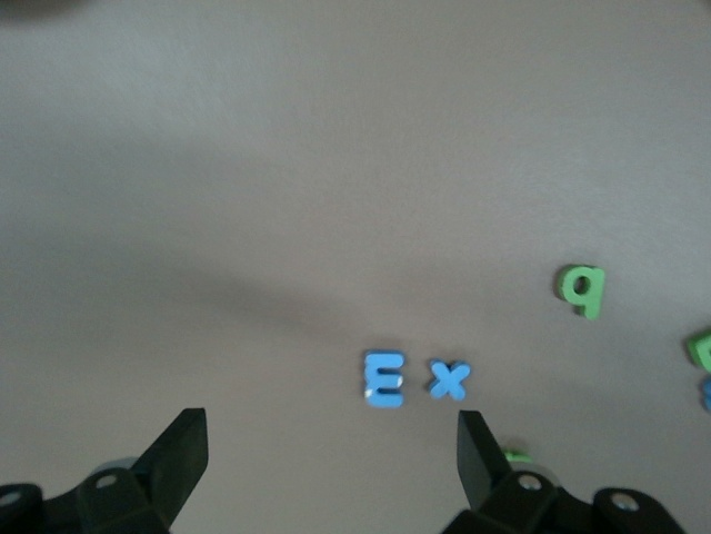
Prompt: The small green letter at (581,283), relative to the gripper: left side or right side?
Response: right

Prompt: In the tool frame, what's the up/down move from the current aim to the small green letter at (581,283)?
Response: 4.6 cm up

Prompt: Quick check: fingertips to the small green letter at (581,283), along the approach axis, how far?
Response: about 10.4 cm

